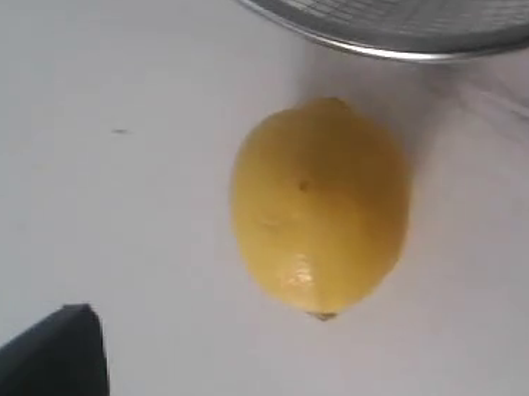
Could you tell me how far to the left or right the smooth yellow lemon is from the fingers? In centimeters, please. Format: JSON Positive means right.

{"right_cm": -1.0}

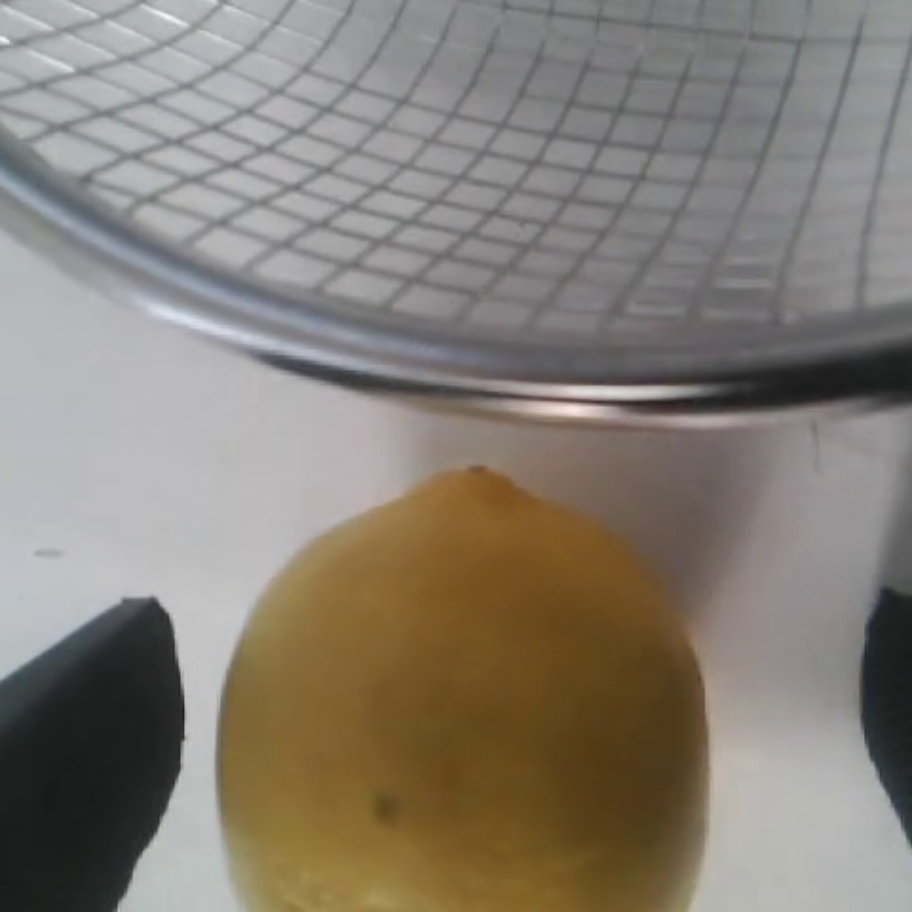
Could you tell me how far to the left or right the lemon at (462,705) is from the fingers? In centimeters, please. Format: JSON Count right as positive.

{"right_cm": -0.6}

